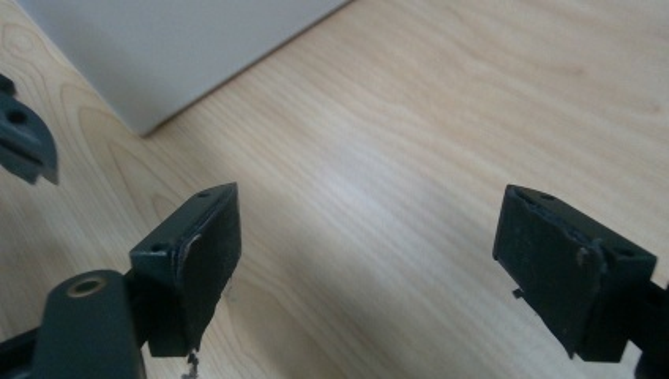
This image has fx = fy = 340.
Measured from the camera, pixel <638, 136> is 17.8 cm away.
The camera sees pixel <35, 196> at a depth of 17.7 cm.
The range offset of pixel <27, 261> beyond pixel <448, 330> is 2.3 cm.
